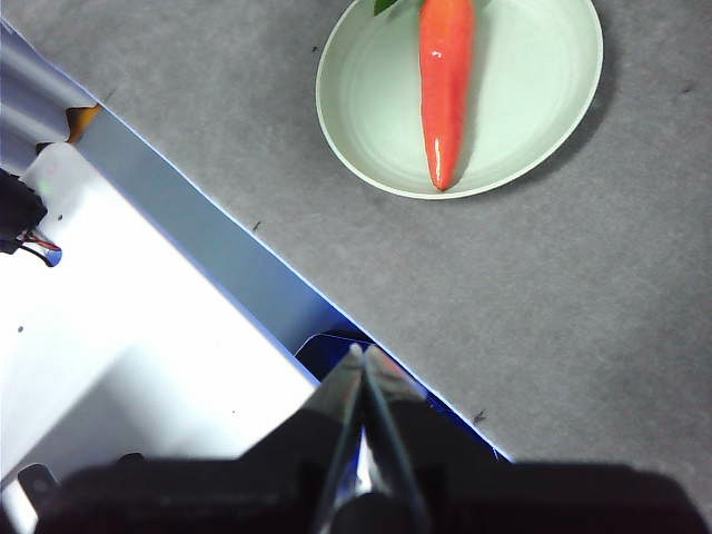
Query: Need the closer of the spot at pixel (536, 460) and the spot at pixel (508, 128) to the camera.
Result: spot at pixel (536, 460)
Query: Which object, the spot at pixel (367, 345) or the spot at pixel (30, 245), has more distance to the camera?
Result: spot at pixel (30, 245)
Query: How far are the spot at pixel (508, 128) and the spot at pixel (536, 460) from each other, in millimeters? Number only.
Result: 218
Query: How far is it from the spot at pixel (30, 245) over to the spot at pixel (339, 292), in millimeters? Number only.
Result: 302
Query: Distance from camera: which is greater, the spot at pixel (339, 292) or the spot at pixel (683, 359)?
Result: spot at pixel (339, 292)
